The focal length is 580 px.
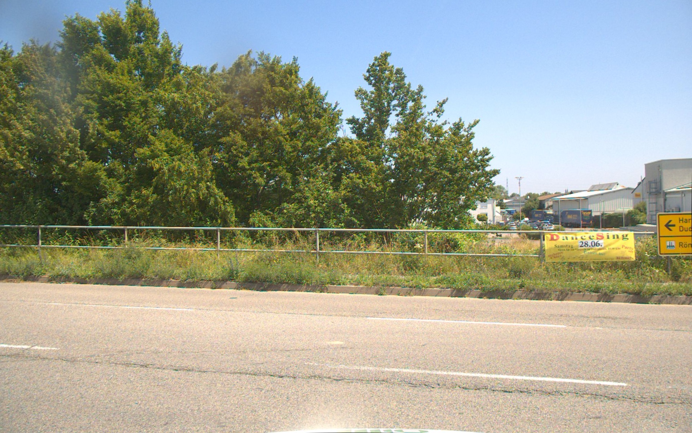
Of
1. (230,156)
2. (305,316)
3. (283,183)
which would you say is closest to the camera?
(305,316)

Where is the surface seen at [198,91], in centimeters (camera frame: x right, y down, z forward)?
(-609, -461, 2310)

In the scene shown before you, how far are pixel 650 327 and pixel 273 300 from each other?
6402mm

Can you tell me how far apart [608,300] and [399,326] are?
18.8 ft

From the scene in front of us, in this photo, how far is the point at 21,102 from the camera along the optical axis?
18900 millimetres

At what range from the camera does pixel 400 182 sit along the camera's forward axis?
1782cm

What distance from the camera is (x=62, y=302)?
10.5m

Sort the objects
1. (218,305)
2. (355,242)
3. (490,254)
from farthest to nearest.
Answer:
(355,242) > (490,254) > (218,305)

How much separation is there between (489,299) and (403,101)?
421 inches

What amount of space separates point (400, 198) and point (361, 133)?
2669 mm

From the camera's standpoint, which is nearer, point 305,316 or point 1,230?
point 305,316

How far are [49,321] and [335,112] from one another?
14.0 m

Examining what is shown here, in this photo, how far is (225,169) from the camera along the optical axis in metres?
21.7

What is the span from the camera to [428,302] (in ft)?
36.4

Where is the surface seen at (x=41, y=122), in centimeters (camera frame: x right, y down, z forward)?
(-1035, -289, 1941)

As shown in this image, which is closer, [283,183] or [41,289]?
[41,289]

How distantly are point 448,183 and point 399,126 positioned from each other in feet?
8.46

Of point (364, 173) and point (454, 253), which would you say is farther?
point (364, 173)

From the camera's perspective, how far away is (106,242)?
19.4 metres

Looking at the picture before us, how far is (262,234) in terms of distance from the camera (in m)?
18.9

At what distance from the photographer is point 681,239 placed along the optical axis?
1428cm

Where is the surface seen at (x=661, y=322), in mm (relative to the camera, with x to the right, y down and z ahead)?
(4752, 1588, 8918)

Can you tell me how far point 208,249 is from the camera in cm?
1686
